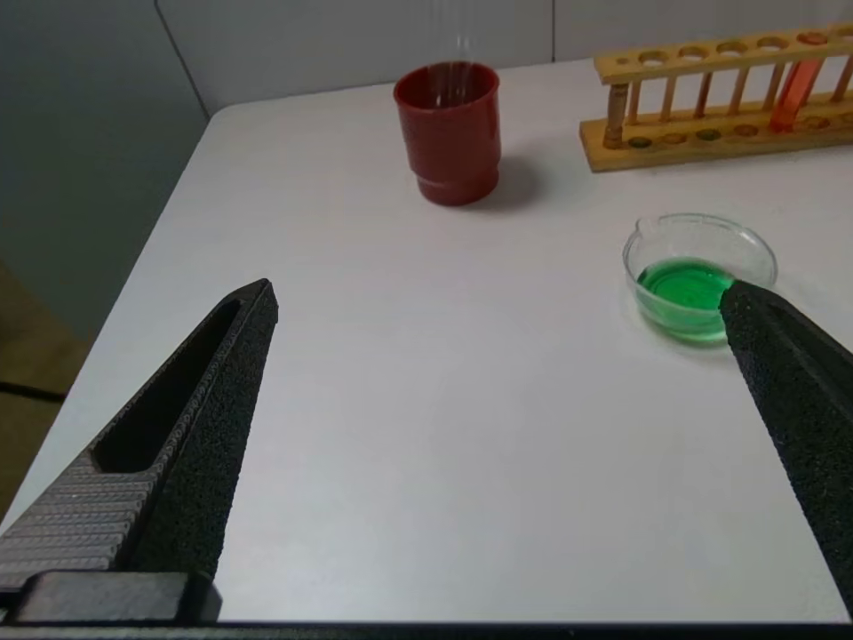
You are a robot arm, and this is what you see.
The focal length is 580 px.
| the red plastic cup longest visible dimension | 11.4 cm |
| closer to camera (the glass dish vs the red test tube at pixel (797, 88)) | the glass dish |
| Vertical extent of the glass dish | 3.6 cm |
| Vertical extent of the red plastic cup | 8.7 cm |
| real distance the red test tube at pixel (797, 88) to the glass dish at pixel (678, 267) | 20.1 cm |
